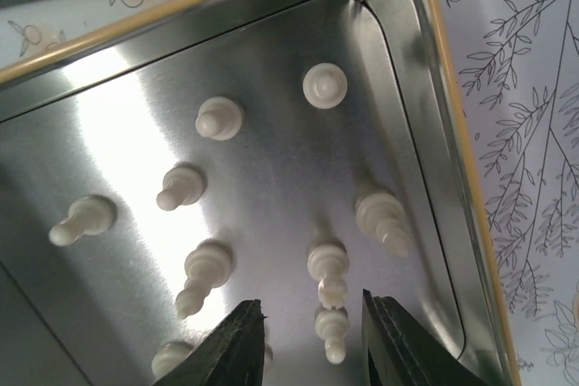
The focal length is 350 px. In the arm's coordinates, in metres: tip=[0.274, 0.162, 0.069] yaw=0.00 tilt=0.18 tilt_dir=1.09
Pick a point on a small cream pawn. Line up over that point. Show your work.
Small cream pawn: pixel (89, 220)
Spot straight below the gripper: (310, 236)
Offset right in the picture ≈ -0.086 m
Offset up in the picture ≈ 0.014 m
Picture right, in the arm's axes = (cos(yaw), sin(yaw)) = (cos(0.00), sin(0.00)) = (1.000, 0.000)
Picture up, in the arm's axes = (-sin(yaw), cos(yaw)) = (0.000, 1.000)
Move = offset right × picture right + offset up × picture up = -0.086 × (1.000, 0.000) + 0.014 × (0.000, 1.000) = (-0.086, 0.014) m
Goal = tip + move = (0.274, 0.162) + (-0.086, 0.014) = (0.188, 0.176) m
Distance to move = √((-0.086)² + 0.014²) = 0.087 m
Lined up already (within 0.02 m)? 0.087 ≥ 0.02, so no
